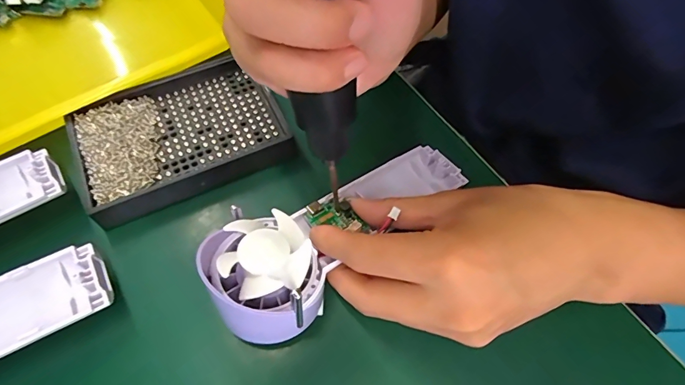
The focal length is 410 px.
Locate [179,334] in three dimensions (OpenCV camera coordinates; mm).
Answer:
(-168, 146, 417)

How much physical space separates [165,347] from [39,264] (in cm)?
21.6

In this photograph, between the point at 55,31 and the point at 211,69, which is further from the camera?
the point at 55,31

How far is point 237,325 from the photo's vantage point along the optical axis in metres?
0.216

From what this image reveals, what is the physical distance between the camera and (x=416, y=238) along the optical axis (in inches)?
7.30

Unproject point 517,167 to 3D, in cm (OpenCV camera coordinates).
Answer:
(15.3, -2.2, 35.5)

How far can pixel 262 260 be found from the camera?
0.206 m

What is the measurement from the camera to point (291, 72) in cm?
15.6

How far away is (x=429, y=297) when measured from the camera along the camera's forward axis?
18.1 centimetres

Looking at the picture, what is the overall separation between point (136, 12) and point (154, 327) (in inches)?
11.79

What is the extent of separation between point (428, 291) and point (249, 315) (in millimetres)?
94

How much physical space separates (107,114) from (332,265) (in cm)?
19.3

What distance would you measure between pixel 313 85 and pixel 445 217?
95 mm

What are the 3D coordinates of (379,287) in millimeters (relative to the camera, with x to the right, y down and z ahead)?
(18, 47, 201)

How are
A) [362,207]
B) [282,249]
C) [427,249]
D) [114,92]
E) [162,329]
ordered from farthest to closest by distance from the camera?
[162,329] > [114,92] > [362,207] > [282,249] > [427,249]

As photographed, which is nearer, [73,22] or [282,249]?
[282,249]

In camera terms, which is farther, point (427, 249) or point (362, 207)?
point (362, 207)

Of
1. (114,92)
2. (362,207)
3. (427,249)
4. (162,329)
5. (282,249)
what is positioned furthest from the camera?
(162,329)

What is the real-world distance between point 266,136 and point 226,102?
4.4 centimetres

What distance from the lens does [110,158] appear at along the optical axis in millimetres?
266

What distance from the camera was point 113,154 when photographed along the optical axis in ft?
0.880

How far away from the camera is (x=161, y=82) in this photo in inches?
11.81

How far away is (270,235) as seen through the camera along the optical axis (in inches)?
8.47
